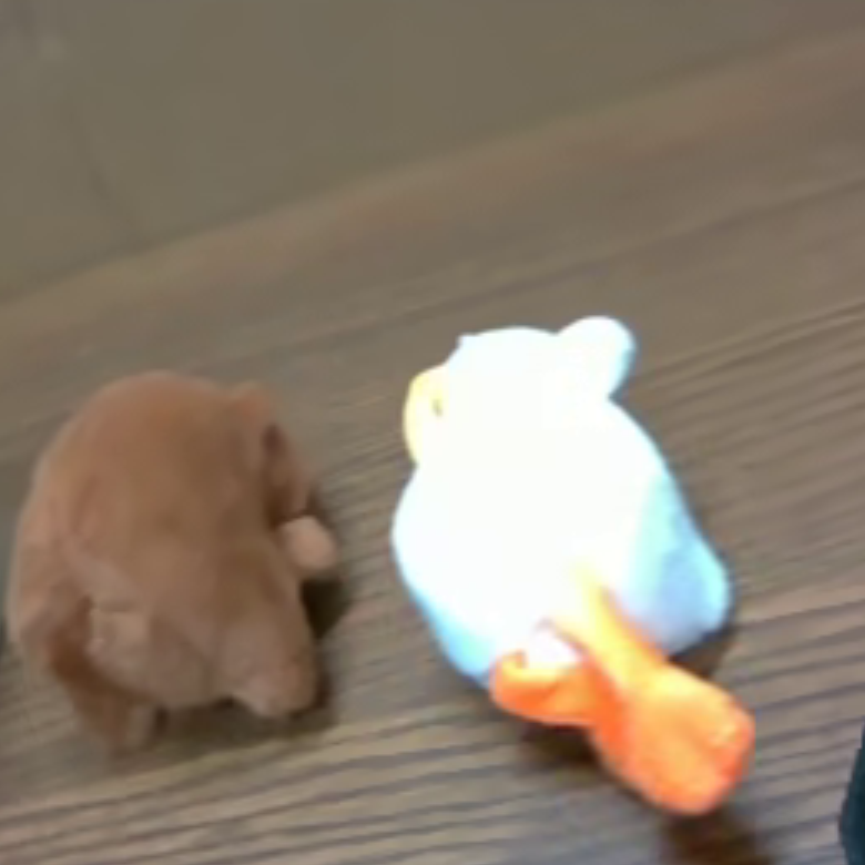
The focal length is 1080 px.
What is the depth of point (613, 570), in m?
0.258
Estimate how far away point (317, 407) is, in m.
0.443
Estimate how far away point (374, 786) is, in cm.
28.8
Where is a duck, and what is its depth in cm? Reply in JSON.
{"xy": [563, 573], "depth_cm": 25.8}
